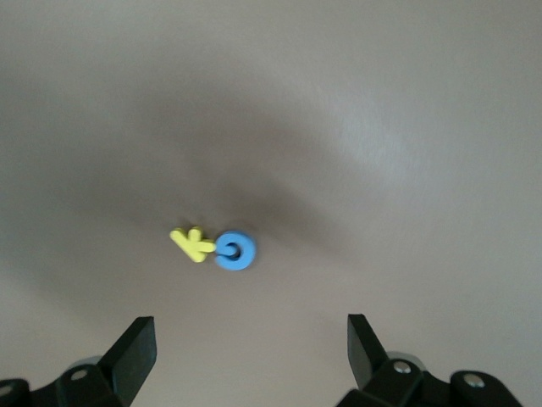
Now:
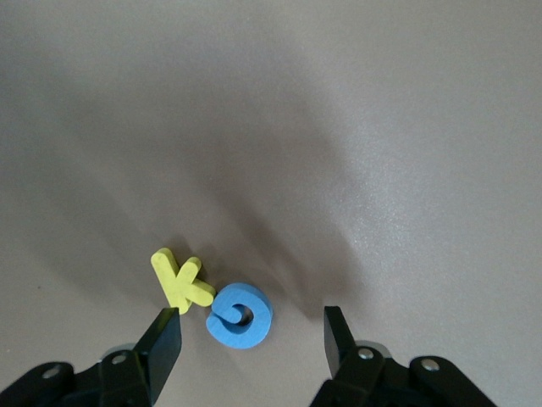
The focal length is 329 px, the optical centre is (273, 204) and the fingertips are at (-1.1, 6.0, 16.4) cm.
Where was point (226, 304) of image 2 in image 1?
[223, 245]
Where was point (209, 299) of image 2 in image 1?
[213, 247]
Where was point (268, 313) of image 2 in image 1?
[247, 241]
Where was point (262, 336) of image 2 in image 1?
[251, 258]
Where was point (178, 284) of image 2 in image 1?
[191, 244]
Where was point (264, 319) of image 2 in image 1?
[245, 246]
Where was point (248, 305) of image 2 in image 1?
[235, 241]
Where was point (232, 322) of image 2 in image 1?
[229, 255]
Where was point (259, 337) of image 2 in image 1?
[249, 259]
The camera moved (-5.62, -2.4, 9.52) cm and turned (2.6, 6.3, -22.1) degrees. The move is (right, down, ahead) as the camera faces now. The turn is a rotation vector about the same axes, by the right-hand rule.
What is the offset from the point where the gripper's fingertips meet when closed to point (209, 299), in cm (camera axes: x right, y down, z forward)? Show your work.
Same point in image 1: (213, 247)
Lens distortion: small
Corrected for the turn = (213, 247) rotated by (-2.6, -6.3, 22.1) degrees = (160, 230)
Parallax in y = 230 − 299 = -69 px
Pixels from centre = 230 − 204 = 26 px
Depth = (focal length × move down − pixels from centre × move ahead) ÷ parallax = (329 × (-2.4) − 26 × 9.52) ÷ (-69) = (-789.6 − 247.52) ÷ (-69) = -1037.12 ÷ (-69) = 15.0 cm
Right of the camera = (x − centre x) × depth ÷ focal length = (209 − 273) × 15.0 ÷ 329 = -2.9 cm
Down from the camera = (y − centre y) × depth ÷ focal length = (299 − 204) × 15.0 ÷ 329 = 4.3 cm
From the fingertips = (right, down, depth) − fingertips = (-2.9, 4.3, 15.0) − (-1.1, 6.0, 16.4) = (-1.8, -1.7, -1.4) cm
Would closing now pinch that exact spot? maybe
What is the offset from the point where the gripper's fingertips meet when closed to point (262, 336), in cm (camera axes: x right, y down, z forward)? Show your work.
Same point in image 1: (251, 258)
Lens distortion: small
Corrected for the turn = (251, 258) rotated by (-2.6, -6.3, 22.1) degrees = (193, 255)
Parallax in y = 255 − 336 = -81 px
Pixels from centre = 255 − 204 = 51 px
Depth = (focal length × move down − pixels from centre × move ahead) ÷ parallax = (329 × (-2.4) − 51 × 9.52) ÷ (-81) = (-789.6 − 485.52) ÷ (-81) = -1275.12 ÷ (-81) = 15.7 cm
Right of the camera = (x − centre x) × depth ÷ focal length = (262 − 273) × 15.7 ÷ 329 = -0.5 cm
Down from the camera = (y − centre y) × depth ÷ focal length = (336 − 204) × 15.7 ÷ 329 = 6.3 cm
From the fingertips = (right, down, depth) − fingertips = (-0.5, 6.3, 15.7) − (-1.1, 6.0, 16.4) = (0.6, 0.3, -0.7) cm
Would closing now pinch that exact spot? yes
